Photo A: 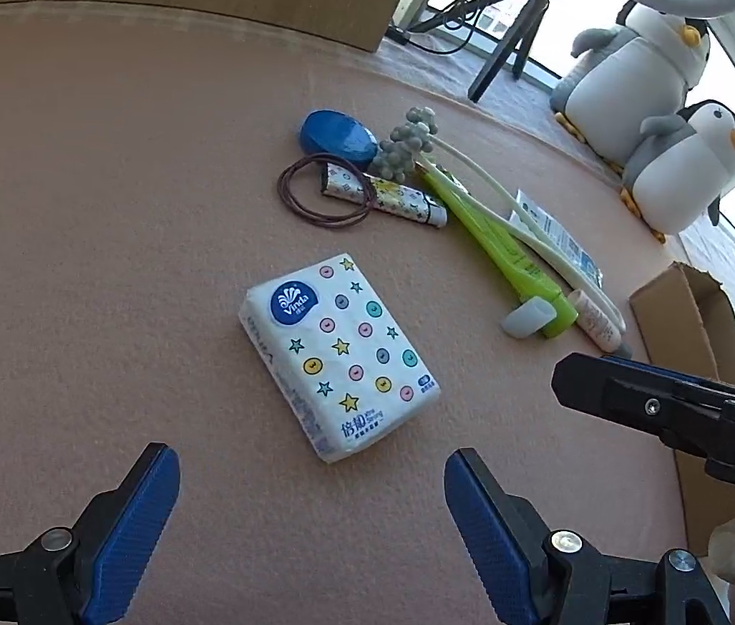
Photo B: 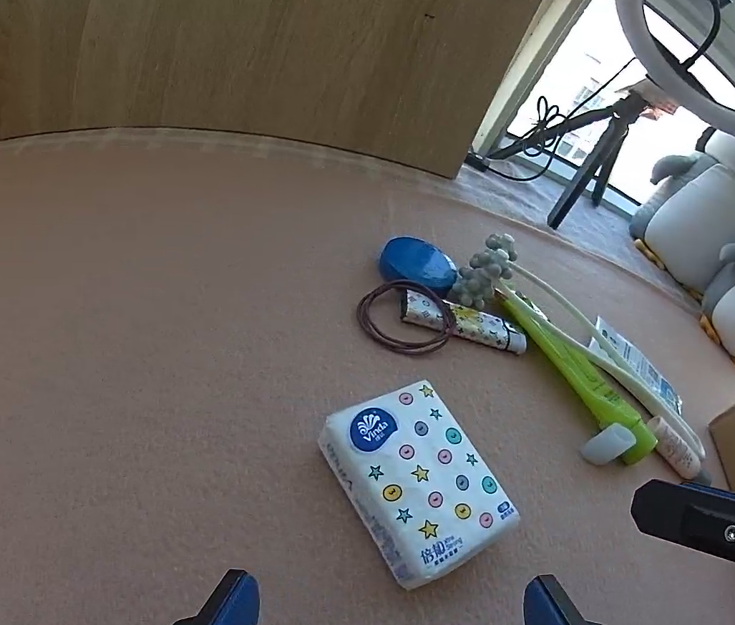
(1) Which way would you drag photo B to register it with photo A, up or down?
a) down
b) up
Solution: b
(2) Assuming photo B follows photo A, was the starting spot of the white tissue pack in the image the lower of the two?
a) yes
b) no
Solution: b
